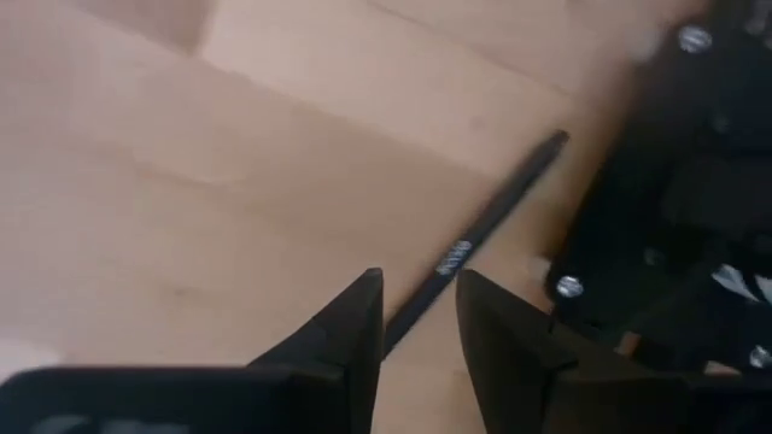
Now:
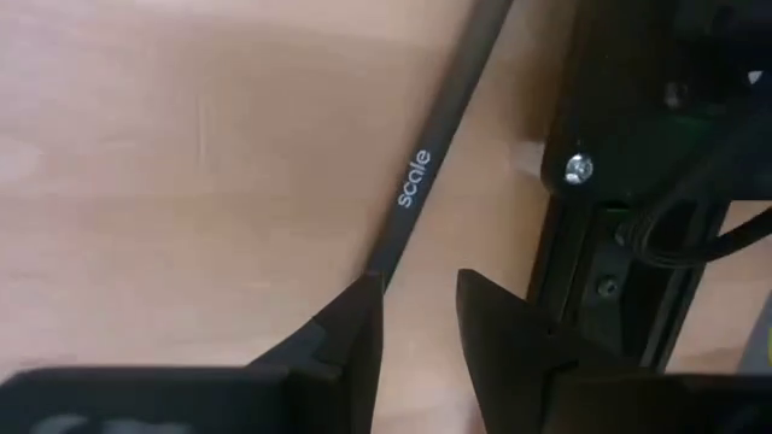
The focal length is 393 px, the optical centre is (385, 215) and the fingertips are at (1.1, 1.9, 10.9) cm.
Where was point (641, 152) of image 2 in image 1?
[619, 288]
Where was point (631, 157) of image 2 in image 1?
[611, 289]
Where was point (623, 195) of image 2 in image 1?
[601, 315]
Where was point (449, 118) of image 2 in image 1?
[484, 228]
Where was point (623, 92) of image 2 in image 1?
[613, 242]
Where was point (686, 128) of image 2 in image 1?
[658, 279]
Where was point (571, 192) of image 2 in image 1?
[561, 300]
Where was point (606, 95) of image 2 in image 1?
[601, 240]
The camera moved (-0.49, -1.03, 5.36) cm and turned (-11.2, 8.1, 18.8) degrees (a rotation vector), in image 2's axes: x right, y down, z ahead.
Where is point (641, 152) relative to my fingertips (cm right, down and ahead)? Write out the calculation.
In image 1: (619, 288)
Lens distortion: small
Corrected for the turn = (619, 288) rotated by (11.2, -8.1, -18.8) degrees = (548, 144)
Disparity in x = 548 - 641 = -93 px
Pixels from centre = 548 - 385 = 163 px
Depth = (focal length * move right - pixels from centre * move ahead) / disparity = (393 * (-0.49) - 163 * 5.36) / (-93) = (-192.57 - 873.68) / (-93) = -1066.25 / (-93) = 11.5 cm
Right of the camera = (x - centre x) * depth / focal length = (641 - 385) * 11.5 / 393 = 7.5 cm
Down from the camera = (y - centre y) * depth / focal length = (152 - 215) * 11.5 / 393 = -1.8 cm
Offset = (right, down, depth) - fingertips = (7.5, -1.8, 11.5) - (1.1, 1.9, 10.9) = (6.4, -3.7, 0.6) cm
Would closing now pinch that exact spot? no
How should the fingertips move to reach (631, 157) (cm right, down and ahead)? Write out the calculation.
In image 1: (611, 289)
Lens distortion: small
Corrected for the turn = (611, 289) rotated by (11.2, -8.1, -18.8) degrees = (542, 148)
Disparity in x = 542 - 631 = -89 px
Pixels from centre = 542 - 385 = 157 px
Depth = (focal length * move right - pixels from centre * move ahead) / disparity = (393 * (-0.49) - 157 * 5.36) / (-89) = (-192.57 - 841.52) / (-89) = -1034.09 / (-89) = 11.6 cm
Right of the camera = (x - centre x) * depth / focal length = (631 - 385) * 11.6 / 393 = 7.3 cm
Down from the camera = (y - centre y) * depth / focal length = (157 - 215) * 11.6 / 393 = -1.7 cm
Offset = (right, down, depth) - fingertips = (7.3, -1.7, 11.6) - (1.1, 1.9, 10.9) = (6.2, -3.6, 0.7) cm
Would closing now pinch that exact spot? no
